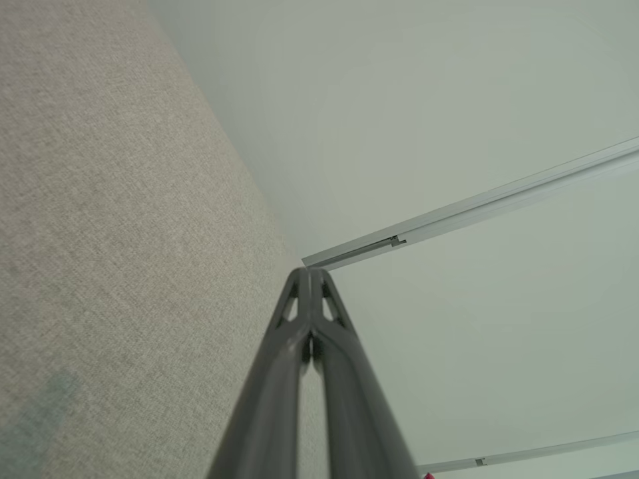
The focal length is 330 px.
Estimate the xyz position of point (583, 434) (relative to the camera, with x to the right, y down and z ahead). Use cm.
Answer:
(88.2, 65.0, 102.0)

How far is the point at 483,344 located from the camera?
2.967 feet

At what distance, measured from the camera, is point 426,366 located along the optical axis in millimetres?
965

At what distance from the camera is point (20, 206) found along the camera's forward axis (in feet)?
0.47

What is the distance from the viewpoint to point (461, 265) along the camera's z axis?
0.80 meters

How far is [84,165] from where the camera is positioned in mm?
182

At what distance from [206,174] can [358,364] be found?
27.5 cm

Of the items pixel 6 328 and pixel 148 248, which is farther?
pixel 148 248

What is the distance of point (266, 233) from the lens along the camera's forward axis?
382mm

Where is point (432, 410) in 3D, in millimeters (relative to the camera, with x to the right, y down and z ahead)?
(378, 573, 1057)

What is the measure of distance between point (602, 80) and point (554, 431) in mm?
1074

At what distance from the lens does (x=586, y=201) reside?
27.25 inches

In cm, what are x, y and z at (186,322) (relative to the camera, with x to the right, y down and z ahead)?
(-8.6, 5.4, 20.7)

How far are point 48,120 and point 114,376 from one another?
14.0cm

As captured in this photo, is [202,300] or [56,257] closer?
[56,257]

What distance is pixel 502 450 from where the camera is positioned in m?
1.13

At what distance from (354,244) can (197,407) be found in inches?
25.03

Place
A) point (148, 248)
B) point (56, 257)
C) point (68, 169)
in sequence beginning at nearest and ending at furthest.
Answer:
point (56, 257), point (68, 169), point (148, 248)

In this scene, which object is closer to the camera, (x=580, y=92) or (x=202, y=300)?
(x=202, y=300)

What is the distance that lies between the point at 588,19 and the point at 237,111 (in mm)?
627

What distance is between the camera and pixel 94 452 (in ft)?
0.44

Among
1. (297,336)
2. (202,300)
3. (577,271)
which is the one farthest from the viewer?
(577,271)

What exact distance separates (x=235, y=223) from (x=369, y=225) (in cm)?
48.8
